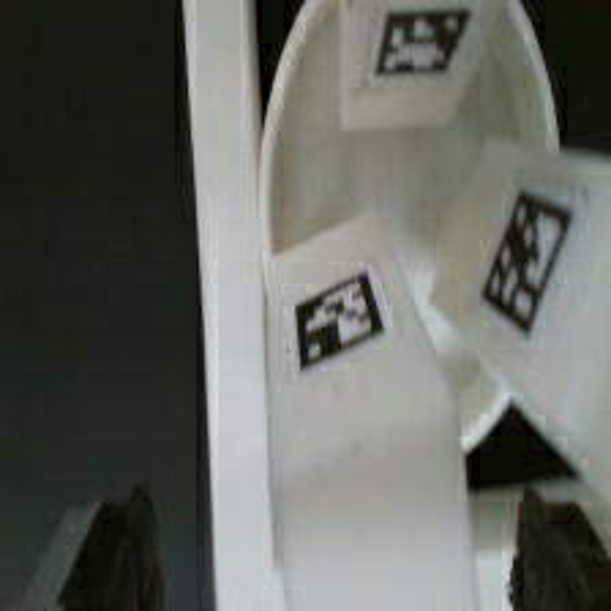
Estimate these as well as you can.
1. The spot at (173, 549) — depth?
7.2 in
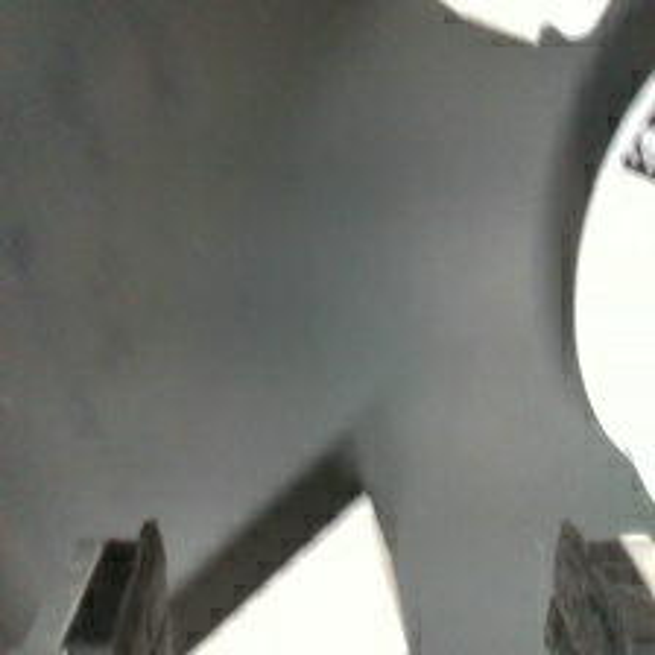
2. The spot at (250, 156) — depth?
6.0 in
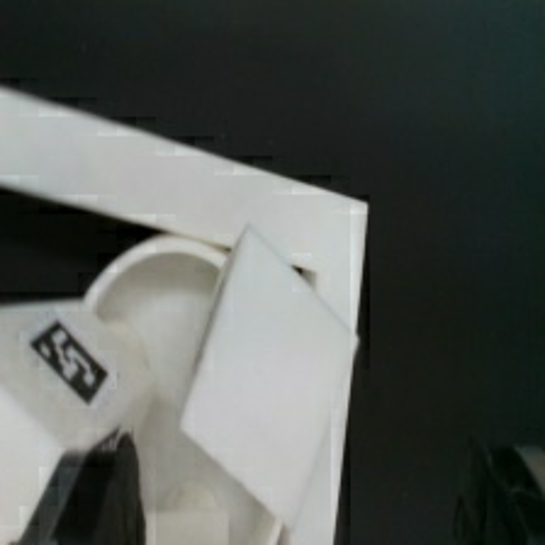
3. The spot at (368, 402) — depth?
7.9 in
